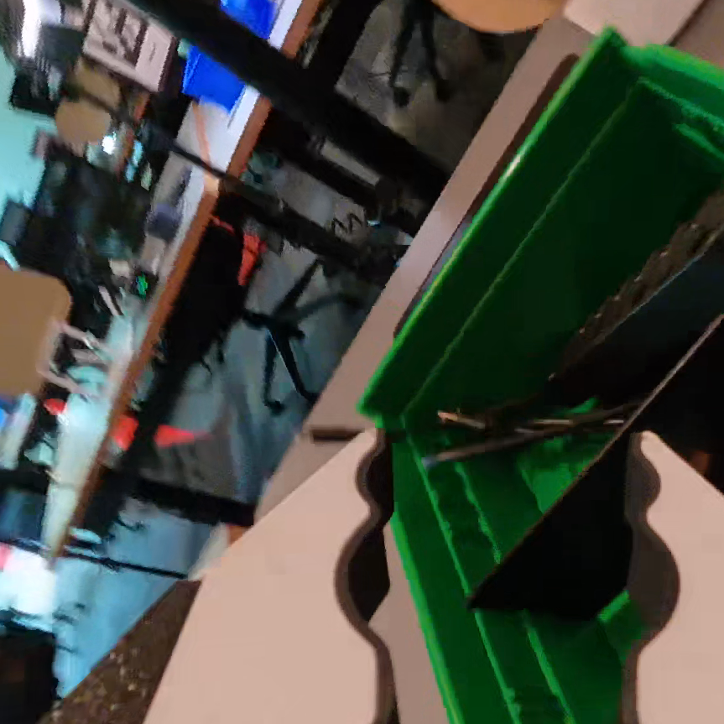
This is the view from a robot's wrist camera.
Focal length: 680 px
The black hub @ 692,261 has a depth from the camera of 20.5 cm.
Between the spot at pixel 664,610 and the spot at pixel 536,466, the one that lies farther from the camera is the spot at pixel 536,466.
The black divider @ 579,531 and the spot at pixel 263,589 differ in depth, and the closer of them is the spot at pixel 263,589.
